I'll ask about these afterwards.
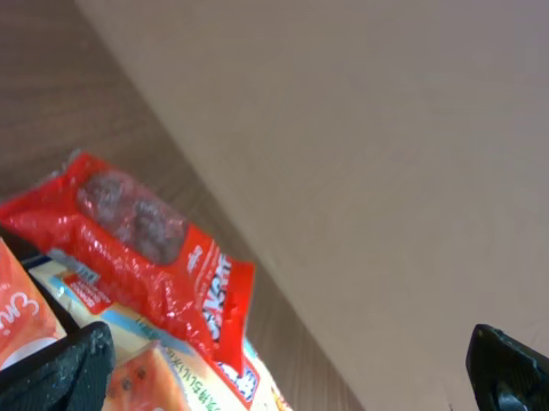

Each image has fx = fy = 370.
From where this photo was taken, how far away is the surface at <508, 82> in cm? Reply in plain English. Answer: The surface at <508, 82> has a depth from the camera of 35.2 centimeters.
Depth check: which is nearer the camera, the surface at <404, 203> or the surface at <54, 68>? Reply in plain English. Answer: Of the surface at <54, 68> and the surface at <404, 203>, the one nearer the lens is the surface at <54, 68>.
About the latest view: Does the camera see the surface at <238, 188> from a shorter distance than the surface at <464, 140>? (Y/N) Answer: N
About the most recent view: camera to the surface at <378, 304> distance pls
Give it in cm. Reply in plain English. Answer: The range from the camera to the surface at <378, 304> is 48.1 centimeters.
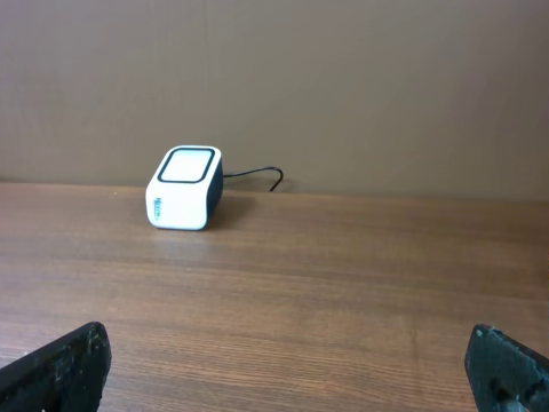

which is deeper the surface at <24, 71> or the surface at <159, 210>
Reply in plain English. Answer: Comparing how far the surface at <24, 71> and the surface at <159, 210> are from the camera, the farther is the surface at <24, 71>.
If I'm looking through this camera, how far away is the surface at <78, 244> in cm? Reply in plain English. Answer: The depth at the surface at <78, 244> is 50.6 centimeters.
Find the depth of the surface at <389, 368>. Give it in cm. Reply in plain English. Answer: Measured from the camera, the surface at <389, 368> is 30.6 centimeters away.
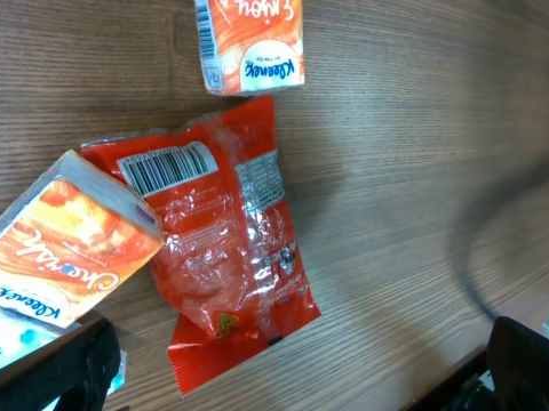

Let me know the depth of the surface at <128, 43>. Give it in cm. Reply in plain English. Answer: The surface at <128, 43> sits 18.9 centimeters from the camera.
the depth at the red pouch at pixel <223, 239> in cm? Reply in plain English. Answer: The range from the camera to the red pouch at pixel <223, 239> is 20.6 centimeters.
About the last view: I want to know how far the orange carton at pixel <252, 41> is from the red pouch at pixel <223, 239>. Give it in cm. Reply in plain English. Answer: The red pouch at pixel <223, 239> lies at a distance from the orange carton at pixel <252, 41> of about 10.5 centimeters.
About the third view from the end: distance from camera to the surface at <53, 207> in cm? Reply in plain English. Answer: The estimated depth of the surface at <53, 207> from the camera is 20.6 centimeters.
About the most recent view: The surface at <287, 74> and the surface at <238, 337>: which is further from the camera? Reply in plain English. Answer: Comparing the surface at <287, 74> with the surface at <238, 337>, the object at greater depth is the surface at <238, 337>.
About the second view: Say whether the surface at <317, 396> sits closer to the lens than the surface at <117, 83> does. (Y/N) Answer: Y
